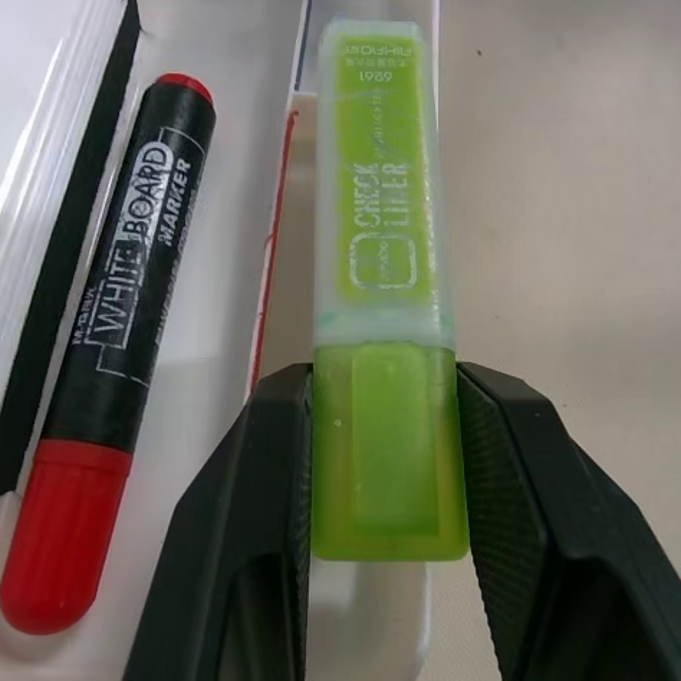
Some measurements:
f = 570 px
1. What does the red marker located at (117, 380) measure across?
roughly 0.7 in
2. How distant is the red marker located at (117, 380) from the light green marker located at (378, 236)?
roughly 2.5 in
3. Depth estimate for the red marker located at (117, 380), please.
roughly 4.7 in
